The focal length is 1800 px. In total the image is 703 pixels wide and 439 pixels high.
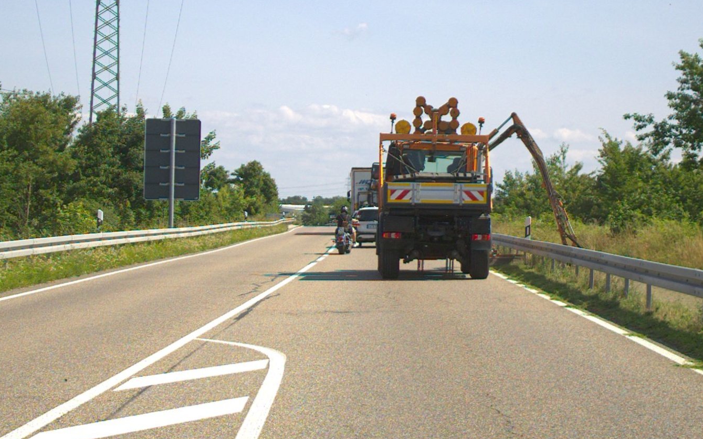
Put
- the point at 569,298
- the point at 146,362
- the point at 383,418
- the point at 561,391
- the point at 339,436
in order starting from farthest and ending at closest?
the point at 569,298 > the point at 146,362 > the point at 561,391 > the point at 383,418 > the point at 339,436

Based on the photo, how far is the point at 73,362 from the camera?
16.8 meters

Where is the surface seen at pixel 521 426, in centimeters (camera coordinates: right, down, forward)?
(116, 140, 1232)

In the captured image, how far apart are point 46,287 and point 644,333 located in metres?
12.3

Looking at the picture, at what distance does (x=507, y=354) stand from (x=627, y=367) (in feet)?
5.53

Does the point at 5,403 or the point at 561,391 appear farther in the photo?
the point at 561,391

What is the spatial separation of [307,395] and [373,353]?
392cm

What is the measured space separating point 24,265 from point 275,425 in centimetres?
1903

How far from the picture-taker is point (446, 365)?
1677 centimetres

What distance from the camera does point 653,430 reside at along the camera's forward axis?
39.6ft

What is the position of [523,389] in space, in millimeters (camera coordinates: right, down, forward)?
(1398, 1372, 14667)

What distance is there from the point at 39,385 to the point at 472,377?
12.2 feet

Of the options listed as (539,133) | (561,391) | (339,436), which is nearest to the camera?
(339,436)

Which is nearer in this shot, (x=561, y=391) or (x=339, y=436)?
(x=339, y=436)

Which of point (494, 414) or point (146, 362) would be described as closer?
point (494, 414)

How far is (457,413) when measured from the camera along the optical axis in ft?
42.9

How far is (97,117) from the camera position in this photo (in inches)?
3124

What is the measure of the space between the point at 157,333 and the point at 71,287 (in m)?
10.2

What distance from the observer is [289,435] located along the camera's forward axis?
11.7 meters

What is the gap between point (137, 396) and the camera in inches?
547

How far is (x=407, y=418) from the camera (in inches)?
502

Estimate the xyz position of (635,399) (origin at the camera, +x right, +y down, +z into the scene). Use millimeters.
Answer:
(2198, 1383, 13998)

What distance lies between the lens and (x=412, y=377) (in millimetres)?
15631
